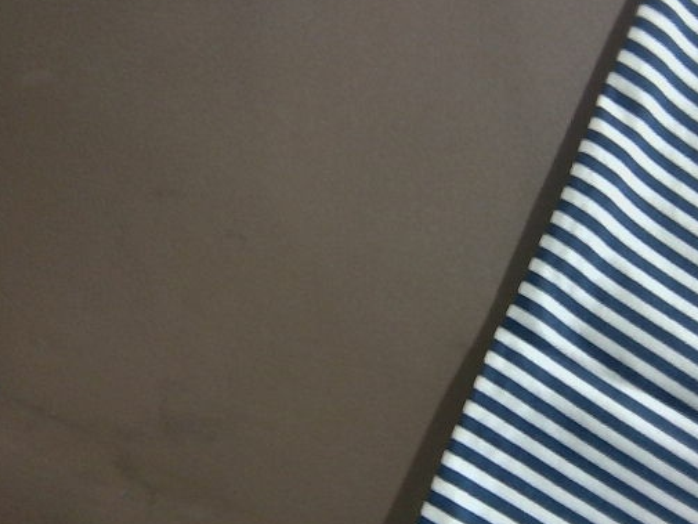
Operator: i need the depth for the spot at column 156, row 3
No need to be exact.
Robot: From where the picture was taken, the spot at column 156, row 3 is about 162 mm away.
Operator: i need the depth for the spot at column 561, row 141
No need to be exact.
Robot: From where the picture was taken, the spot at column 561, row 141 is about 161 mm away.
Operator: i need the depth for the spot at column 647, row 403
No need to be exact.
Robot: From where the picture was taken, the spot at column 647, row 403 is about 158 mm away.
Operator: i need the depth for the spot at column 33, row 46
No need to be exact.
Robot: From where the picture was taken, the spot at column 33, row 46 is about 162 mm away.
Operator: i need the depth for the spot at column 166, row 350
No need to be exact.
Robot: From where the picture was taken, the spot at column 166, row 350 is about 160 mm away.
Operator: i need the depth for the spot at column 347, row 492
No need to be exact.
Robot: From where the picture was taken, the spot at column 347, row 492 is about 159 mm away.
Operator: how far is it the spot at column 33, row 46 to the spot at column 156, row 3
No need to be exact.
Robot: The 3D distance between the spot at column 33, row 46 and the spot at column 156, row 3 comes to 32 mm.
